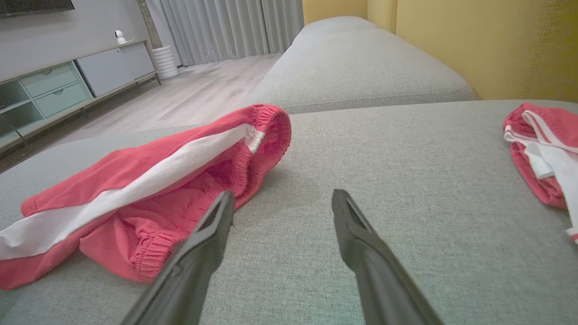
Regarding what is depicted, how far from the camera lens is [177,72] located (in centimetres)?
318.9

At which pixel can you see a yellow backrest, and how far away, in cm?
[481, 37], 54.8 cm

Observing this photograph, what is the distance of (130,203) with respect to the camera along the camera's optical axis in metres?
0.178

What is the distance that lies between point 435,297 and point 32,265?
11.98 inches

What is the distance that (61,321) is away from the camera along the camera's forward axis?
15.3 cm

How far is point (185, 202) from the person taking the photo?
201mm

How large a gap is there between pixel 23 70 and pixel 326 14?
258.0 cm

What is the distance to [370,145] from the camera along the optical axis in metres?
0.274

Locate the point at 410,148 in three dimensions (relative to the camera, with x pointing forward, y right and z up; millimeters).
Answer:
(260, 128, 15)

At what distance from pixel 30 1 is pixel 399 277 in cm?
288.2

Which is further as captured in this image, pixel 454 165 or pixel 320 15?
pixel 320 15

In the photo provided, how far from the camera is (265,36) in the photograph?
339.2 cm

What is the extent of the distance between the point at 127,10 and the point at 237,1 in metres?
1.314

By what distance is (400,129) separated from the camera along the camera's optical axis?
30.1cm

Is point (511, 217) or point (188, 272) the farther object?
point (511, 217)

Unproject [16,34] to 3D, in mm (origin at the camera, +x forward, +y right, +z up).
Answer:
(1652, -2013, 962)

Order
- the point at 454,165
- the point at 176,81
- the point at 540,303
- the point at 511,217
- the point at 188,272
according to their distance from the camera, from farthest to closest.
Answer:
the point at 176,81 > the point at 454,165 > the point at 511,217 > the point at 540,303 > the point at 188,272

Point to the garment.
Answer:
[137, 178]

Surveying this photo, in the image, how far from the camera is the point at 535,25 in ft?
1.353
